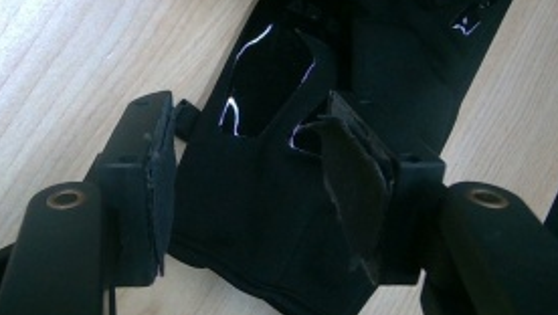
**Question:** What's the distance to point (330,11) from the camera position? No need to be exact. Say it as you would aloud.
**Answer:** eighteen centimetres

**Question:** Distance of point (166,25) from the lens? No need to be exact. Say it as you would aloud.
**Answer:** seventeen centimetres

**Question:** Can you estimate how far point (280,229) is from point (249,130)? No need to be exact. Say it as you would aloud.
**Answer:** four centimetres

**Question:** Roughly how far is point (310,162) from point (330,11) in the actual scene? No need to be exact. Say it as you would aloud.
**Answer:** six centimetres

